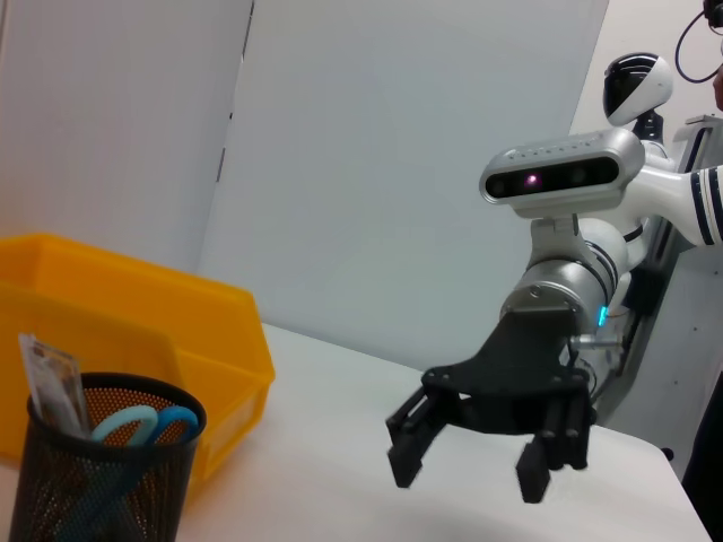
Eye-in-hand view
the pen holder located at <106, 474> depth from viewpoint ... 303 millimeters
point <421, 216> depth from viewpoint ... 828 millimeters
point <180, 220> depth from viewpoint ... 807 millimeters
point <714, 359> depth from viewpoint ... 1856 millimeters
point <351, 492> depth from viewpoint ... 517 millimeters
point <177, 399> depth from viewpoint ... 369 millimeters
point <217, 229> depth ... 881 millimeters
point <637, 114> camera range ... 2002 millimeters
